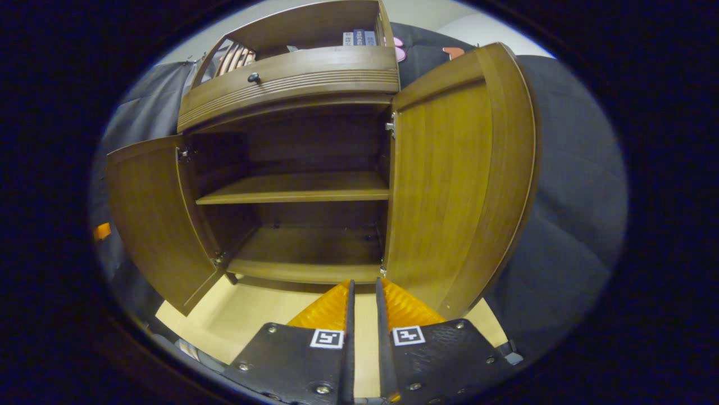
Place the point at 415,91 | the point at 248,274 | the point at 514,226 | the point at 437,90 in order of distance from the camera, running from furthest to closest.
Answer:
the point at 248,274 > the point at 415,91 > the point at 437,90 > the point at 514,226

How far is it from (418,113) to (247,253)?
0.68 m

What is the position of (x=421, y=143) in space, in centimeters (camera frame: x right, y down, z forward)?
(7.8, -9.3, 21.1)

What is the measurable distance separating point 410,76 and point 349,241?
82.5 cm

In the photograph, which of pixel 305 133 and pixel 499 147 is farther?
pixel 305 133

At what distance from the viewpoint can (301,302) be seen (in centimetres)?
46.5

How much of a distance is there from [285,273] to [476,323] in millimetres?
601

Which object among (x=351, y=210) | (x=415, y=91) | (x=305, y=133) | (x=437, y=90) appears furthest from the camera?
(x=351, y=210)

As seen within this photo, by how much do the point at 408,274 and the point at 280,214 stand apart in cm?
58.5

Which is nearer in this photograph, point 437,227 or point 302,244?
point 437,227

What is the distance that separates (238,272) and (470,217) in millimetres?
631

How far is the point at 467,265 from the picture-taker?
0.13m

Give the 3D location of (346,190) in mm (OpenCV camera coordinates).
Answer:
(-29, -38, 368)

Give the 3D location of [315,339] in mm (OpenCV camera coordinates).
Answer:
(-21, 68, 58)

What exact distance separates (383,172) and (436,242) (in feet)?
0.98

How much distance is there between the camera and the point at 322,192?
14.06 inches

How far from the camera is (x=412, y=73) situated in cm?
55.3

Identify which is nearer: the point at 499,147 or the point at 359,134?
the point at 499,147

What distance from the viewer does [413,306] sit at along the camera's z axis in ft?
0.31

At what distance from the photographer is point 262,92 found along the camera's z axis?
22.7cm

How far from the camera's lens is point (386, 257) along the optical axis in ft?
1.40

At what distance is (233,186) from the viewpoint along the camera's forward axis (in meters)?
0.44

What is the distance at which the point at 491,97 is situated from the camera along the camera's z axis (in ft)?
0.25
